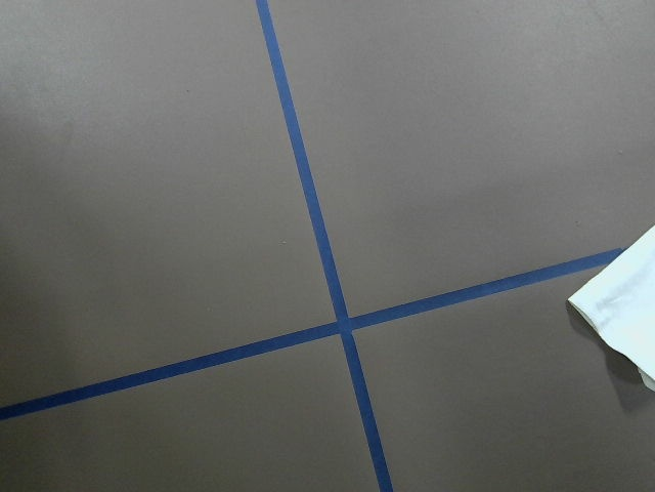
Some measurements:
Query: Report the depth value at the surface at 574,253.
A: 17.6 centimeters
B: 38.5 centimeters
C: 84.3 centimeters
D: 184.6 centimeters
Result: B: 38.5 centimeters
Query: I need the actual distance from the surface at 254,396 to the surface at 511,22, not the on-screen one.
A: 38.4 centimeters
B: 23.5 centimeters
C: 8.7 centimeters
D: 14.3 centimeters
Result: A: 38.4 centimeters
Query: In three-dimensional space, how far apart are the surface at 164,287 and the surface at 302,100?
A: 19.8 centimeters
B: 40.3 centimeters
Result: A: 19.8 centimeters
Query: Give the depth of the surface at 511,22 relative to the camera.
A: 41.2 centimeters
B: 8.3 centimeters
C: 14.2 centimeters
D: 24.2 centimeters
Result: A: 41.2 centimeters
Query: From the camera, how far is the surface at 254,396?
A: 38.4 centimeters
B: 339.9 centimeters
C: 164.3 centimeters
D: 79.4 centimeters
Result: A: 38.4 centimeters
Query: The surface at 34,130 is less than 100 centimeters from camera, true?
A: Yes
B: No
Result: A: Yes
